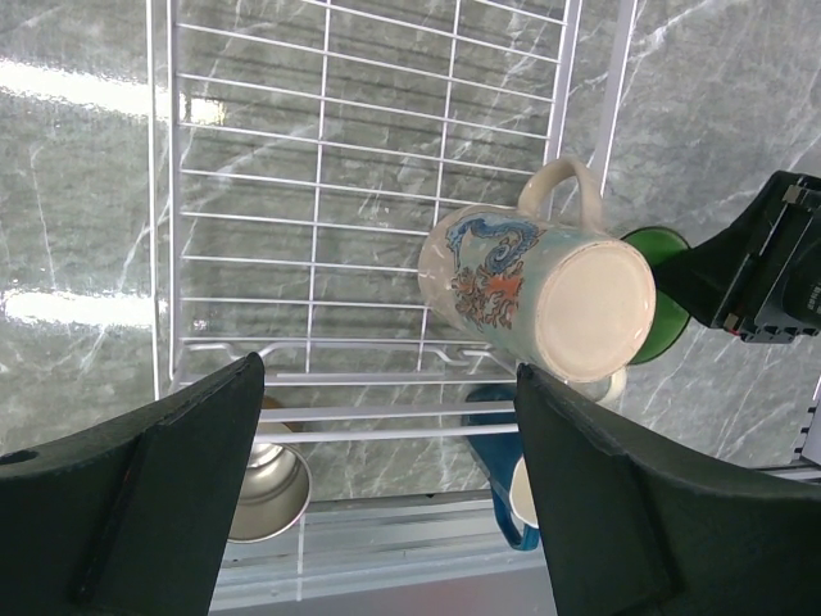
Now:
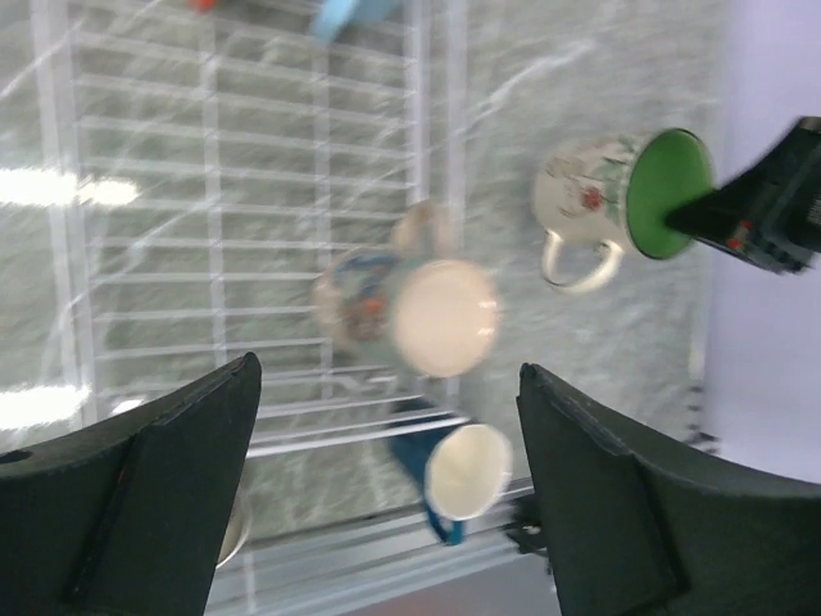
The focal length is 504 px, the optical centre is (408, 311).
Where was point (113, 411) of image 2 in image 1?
[180, 351]
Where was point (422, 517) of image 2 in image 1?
[484, 505]
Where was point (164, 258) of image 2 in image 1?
[247, 192]
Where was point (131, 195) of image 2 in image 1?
[219, 115]
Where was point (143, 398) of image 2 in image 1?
[212, 342]
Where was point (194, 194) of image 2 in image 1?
[289, 120]
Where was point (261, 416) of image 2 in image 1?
[332, 377]
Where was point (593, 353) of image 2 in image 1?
[703, 355]
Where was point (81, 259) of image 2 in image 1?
[161, 182]
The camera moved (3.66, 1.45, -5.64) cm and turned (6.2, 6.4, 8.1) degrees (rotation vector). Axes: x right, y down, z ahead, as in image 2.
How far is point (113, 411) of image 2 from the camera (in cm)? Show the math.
Same point in image 1: (180, 351)
Lens distortion: small
With the camera's turn undone = (180, 351) rotated by (-6.2, -6.4, -8.1) degrees = (116, 449)
Parallax in y = 449 - 411 = 38 px
Pixels from centre = 449 - 311 = 138 px
Depth = (focal length * move down - pixels from centre * move ahead) / parallax = (504 * 1.45 - 138 * (-5.64)) / 38 = (730.8 - (-778.32)) / 38 = 1509.12 / 38 = 39.7 cm
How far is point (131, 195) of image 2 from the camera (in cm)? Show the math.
Same point in image 1: (219, 115)
Lens distortion: small
With the camera's turn undone = (219, 115) rotated by (-6.2, -6.4, -8.1) degrees = (137, 200)
Parallax in x = 137 - 131 = 6 px, too small to triangulate
Depth ~ 38.6 cm
